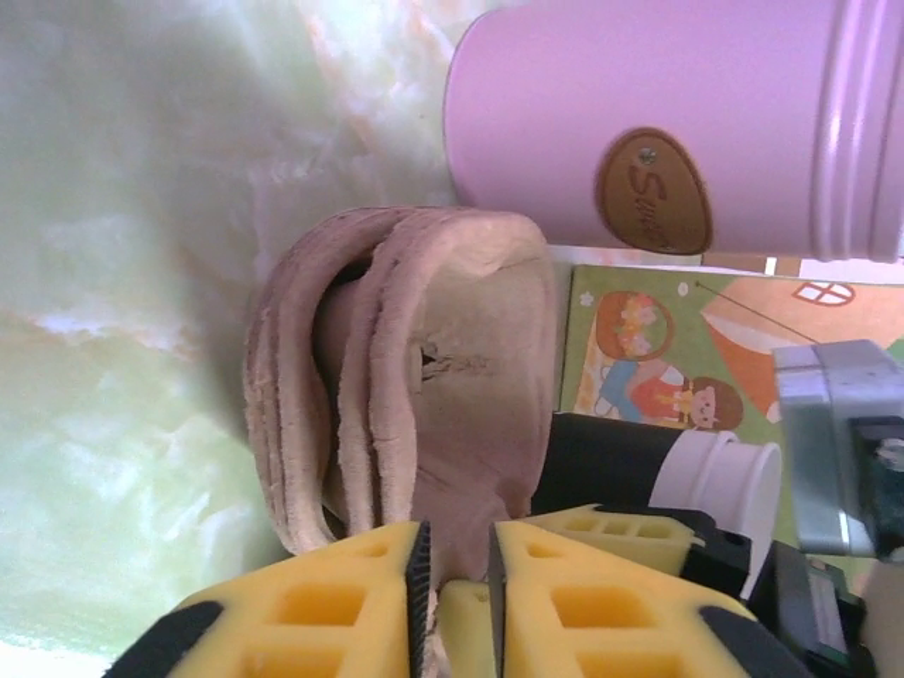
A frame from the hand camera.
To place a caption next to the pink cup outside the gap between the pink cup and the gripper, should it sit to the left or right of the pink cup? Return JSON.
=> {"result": "right"}
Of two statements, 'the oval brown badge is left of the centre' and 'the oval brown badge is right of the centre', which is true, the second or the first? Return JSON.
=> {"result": "the second"}
